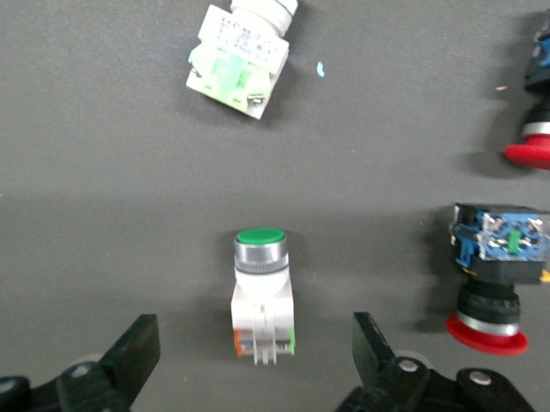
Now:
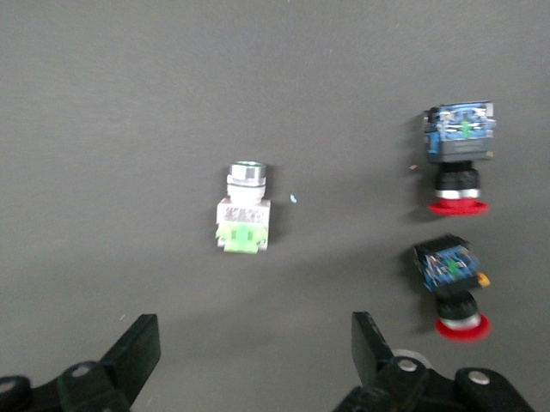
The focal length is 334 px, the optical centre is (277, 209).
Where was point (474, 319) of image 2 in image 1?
[510, 330]
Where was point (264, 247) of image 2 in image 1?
[256, 113]
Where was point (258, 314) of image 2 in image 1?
[205, 228]
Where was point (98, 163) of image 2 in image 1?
out of view
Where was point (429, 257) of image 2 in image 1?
[485, 219]
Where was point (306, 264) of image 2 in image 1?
[301, 177]
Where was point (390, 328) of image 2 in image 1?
[380, 311]
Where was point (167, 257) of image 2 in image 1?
[100, 89]
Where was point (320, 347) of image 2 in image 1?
hidden
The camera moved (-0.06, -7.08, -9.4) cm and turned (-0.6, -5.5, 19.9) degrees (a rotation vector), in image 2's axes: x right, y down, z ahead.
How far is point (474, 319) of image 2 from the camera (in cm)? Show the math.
Same point in image 1: (510, 330)
Lens distortion: small
Corrected for the turn = (510, 330) rotated by (0.6, 5.5, -19.9) degrees = (590, 237)
Shift in x = 590 - 474 = 116 px
Pixels from centre = 590 - 277 = 313 px
Depth = (focal length * move right - pixels from centre * move ahead) / shift = (334 * (-0.06) - 313 * (-9.4)) / 116 = (-20.04 - (-2942.2)) / 116 = 2922.16 / 116 = 25.2 cm
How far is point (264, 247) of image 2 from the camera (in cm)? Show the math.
Same point in image 1: (256, 113)
Lens distortion: small
Corrected for the turn = (256, 113) rotated by (0.6, 5.5, -19.9) degrees = (256, 117)
Shift in y = 117 - 247 = -130 px
Pixels from centre = 117 - 209 = -92 px
Depth = (focal length * move down - pixels from centre * move ahead) / shift = (334 * (-7.08) - (-92) * (-9.4)) / (-130) = (-2364.72 - 864.8) / (-130) = -3229.52 / (-130) = 24.8 cm
